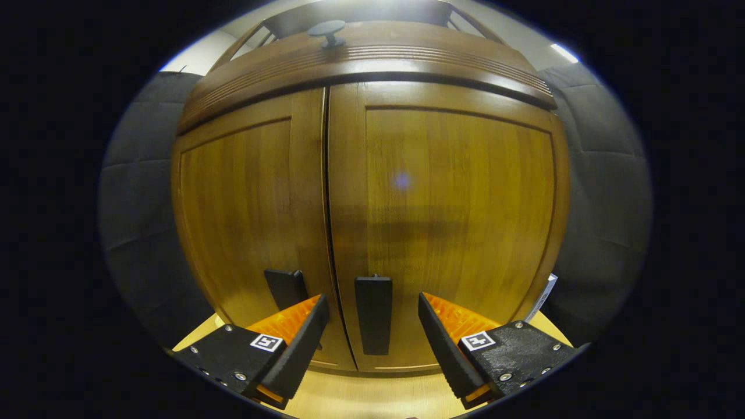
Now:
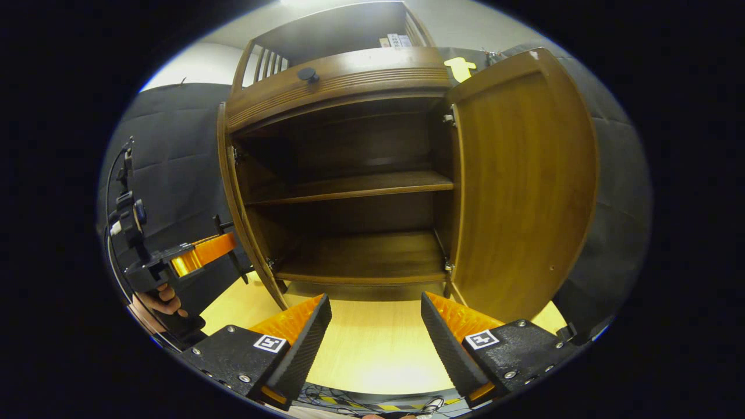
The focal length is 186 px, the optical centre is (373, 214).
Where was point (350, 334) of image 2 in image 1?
hidden
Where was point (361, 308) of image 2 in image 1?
hidden
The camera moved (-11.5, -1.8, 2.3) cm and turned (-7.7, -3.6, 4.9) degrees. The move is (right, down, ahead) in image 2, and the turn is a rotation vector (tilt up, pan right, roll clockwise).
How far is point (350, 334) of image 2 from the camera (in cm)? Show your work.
Same point in image 1: hidden, so can't triangulate
Depth by eye ≈ 39.5 cm
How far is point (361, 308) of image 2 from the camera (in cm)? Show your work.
Same point in image 1: hidden, so can't triangulate
Depth by eye ≈ 49.1 cm
